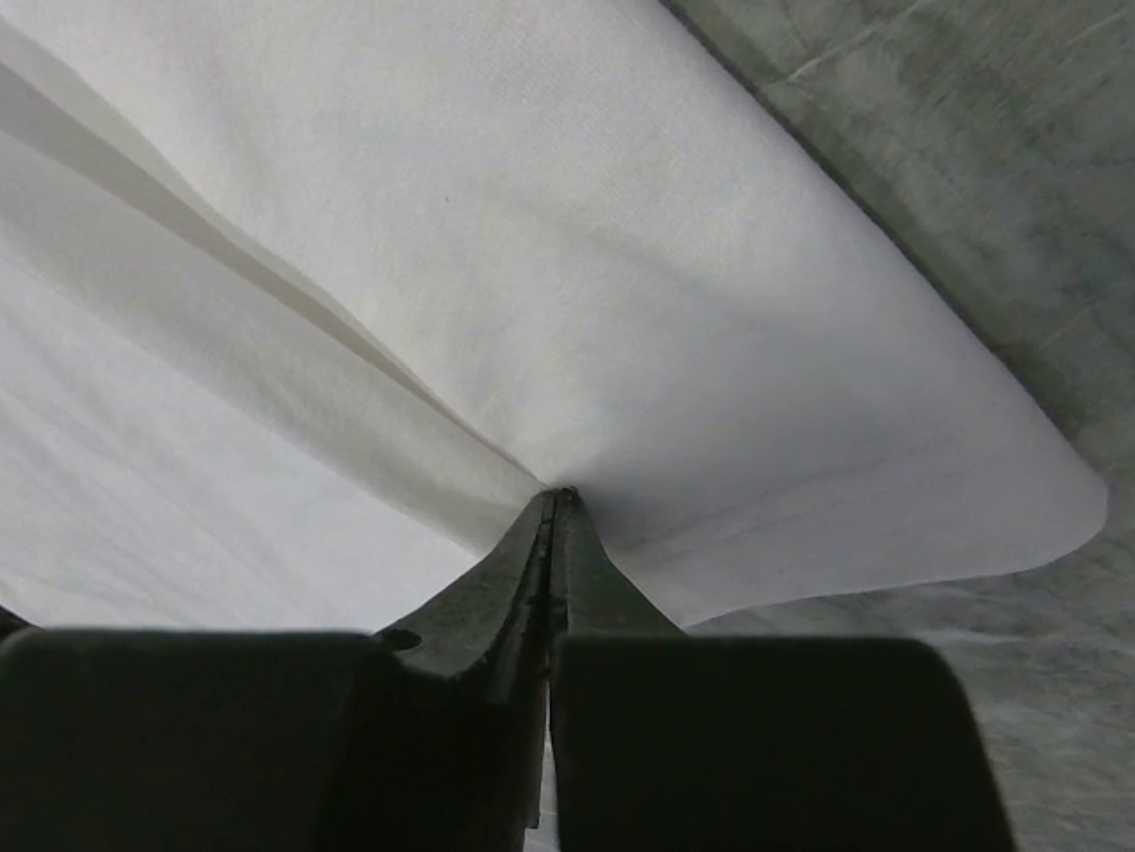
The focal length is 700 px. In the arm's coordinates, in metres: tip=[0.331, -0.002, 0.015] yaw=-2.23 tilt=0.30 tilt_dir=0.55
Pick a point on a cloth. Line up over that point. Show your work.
Cloth: at (586, 233)
Where the gripper would land: (563, 494)
Offset right in the picture ≈ 0.005 m
Offset up in the picture ≈ 0.063 m
Picture right, in the arm's axes = (cos(yaw), sin(yaw)) = (cos(-2.23), sin(-2.23)) = (-0.612, -0.790)
Picture up, in the arm's axes = (-sin(yaw), cos(yaw)) = (0.790, -0.612)
Move = offset right × picture right + offset up × picture up = 0.005 × (-0.612, -0.790) + 0.063 × (0.790, -0.612) = (0.047, -0.043) m
New position = tip + move = (0.331, -0.002) + (0.047, -0.043) = (0.378, -0.045) m
Distance to move = √(0.047² + (-0.043)²) = 0.064 m
Already lined up (within 0.02 m)? 0.064 ≥ 0.02, so no
